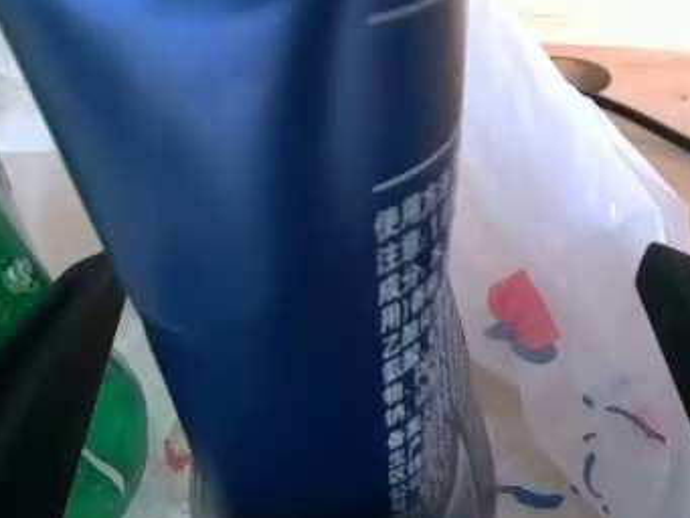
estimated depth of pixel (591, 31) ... 34.4 cm
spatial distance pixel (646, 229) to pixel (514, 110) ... 4.3 cm
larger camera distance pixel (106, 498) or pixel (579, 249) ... pixel (579, 249)
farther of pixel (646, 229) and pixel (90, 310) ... pixel (646, 229)
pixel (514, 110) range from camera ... 16.2 cm
